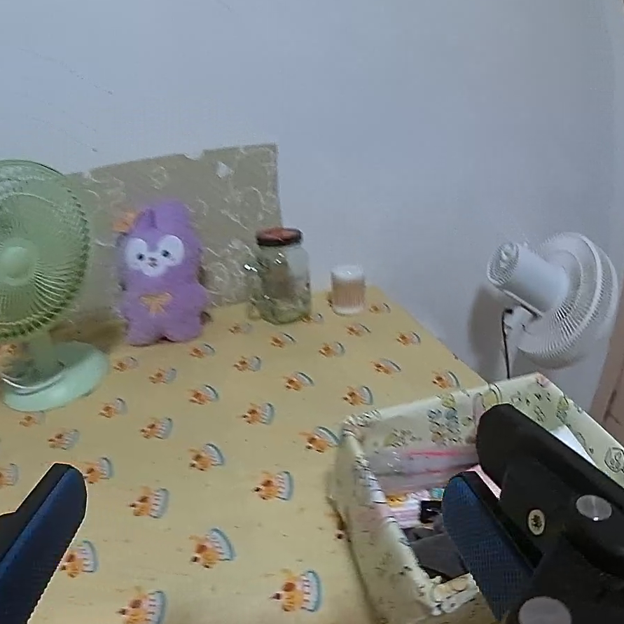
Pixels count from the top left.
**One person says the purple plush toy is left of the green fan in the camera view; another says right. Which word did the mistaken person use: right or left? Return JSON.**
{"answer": "left"}

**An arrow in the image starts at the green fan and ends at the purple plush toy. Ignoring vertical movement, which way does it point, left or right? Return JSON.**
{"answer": "right"}

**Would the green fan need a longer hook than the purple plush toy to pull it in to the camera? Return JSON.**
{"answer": "no"}

